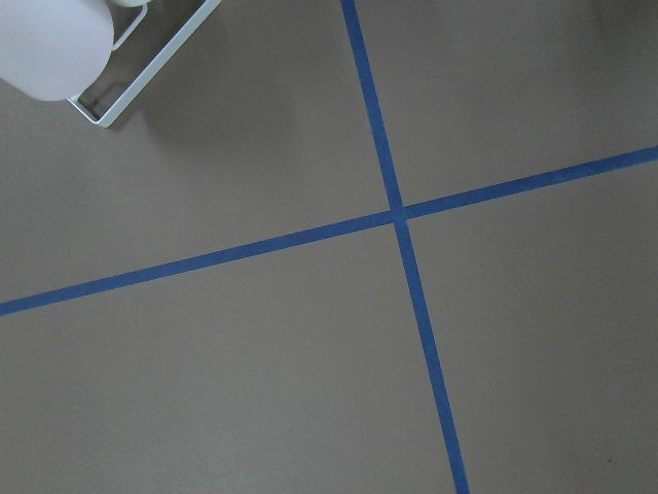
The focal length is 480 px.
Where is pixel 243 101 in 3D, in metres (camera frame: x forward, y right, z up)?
(0.363, -0.065, 0.113)

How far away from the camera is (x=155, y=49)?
36.5 centimetres

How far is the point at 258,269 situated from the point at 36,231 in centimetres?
18.2

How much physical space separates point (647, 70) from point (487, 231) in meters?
0.160

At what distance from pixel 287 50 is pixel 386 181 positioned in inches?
4.83

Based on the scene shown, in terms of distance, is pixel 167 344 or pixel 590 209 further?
pixel 167 344

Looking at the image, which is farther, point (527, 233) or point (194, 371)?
point (194, 371)

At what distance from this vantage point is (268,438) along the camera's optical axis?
0.375 metres

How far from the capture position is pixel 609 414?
35.5 centimetres

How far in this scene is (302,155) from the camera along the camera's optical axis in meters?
0.362

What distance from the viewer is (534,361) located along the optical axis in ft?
1.173

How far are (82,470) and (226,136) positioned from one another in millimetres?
294

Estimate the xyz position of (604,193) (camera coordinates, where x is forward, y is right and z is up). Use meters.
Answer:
(0.347, 0.200, 0.041)

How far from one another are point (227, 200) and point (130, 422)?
19.5cm

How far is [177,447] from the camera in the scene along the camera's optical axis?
0.381 metres

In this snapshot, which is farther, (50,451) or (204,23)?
(50,451)

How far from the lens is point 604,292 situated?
351 millimetres

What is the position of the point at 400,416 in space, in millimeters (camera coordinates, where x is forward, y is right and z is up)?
(366, 54, -127)

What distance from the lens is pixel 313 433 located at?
372 millimetres

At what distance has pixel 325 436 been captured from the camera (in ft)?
1.219

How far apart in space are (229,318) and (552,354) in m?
0.246
